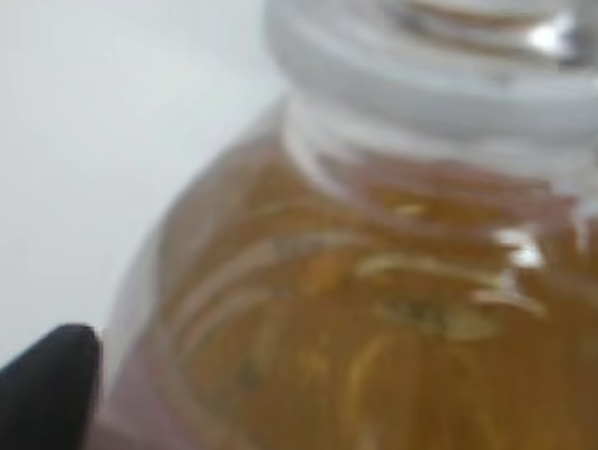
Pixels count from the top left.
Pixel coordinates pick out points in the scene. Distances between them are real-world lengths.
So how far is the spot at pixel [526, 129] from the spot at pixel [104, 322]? I get 19.7 cm.
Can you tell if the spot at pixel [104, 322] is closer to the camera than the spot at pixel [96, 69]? Yep.
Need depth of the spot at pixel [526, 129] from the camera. Looks like 38.7 cm.
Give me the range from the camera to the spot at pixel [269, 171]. I'd say 36.4 cm.
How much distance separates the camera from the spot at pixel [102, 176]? Roughly 36.2 cm from the viewpoint.
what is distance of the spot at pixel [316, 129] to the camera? About 39.0 cm.
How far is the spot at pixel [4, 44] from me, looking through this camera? 43.6 cm.
